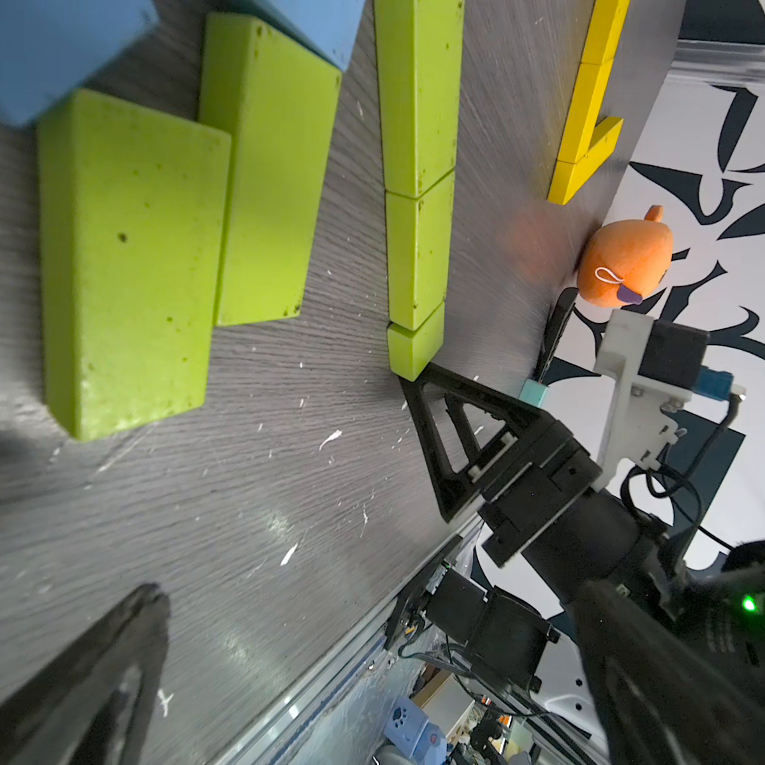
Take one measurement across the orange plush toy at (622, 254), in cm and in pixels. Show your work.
Physical span ~ 10.7 cm
Edges: (610, 223), (641, 301)
Apparent span = sqrt((641 - 610)**2 + (301 - 223)**2) = 84 px
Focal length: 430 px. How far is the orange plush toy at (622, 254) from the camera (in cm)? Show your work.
Distance = focal length * physical span / apparent span = 430 * 10.7 / 84 = 54.8 cm
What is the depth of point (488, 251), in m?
0.281
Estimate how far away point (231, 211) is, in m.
0.097
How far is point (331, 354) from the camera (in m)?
0.173
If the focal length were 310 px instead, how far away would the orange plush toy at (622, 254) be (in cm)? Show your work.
Distance = focal length * physical span / apparent span = 310 * 10.7 / 84 = 39.5 cm
